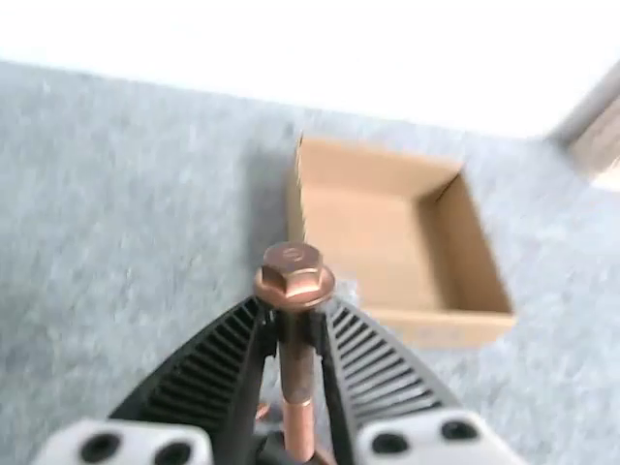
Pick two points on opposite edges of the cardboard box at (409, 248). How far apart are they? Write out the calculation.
Physical size ≈ 16.4 cm
Edges: (288, 225), (494, 265)
Size in the image = √((494 - 288)² + (265 - 225)²) = 210 px
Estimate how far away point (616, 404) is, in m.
0.350
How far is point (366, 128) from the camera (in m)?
0.465
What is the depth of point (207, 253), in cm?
32.1
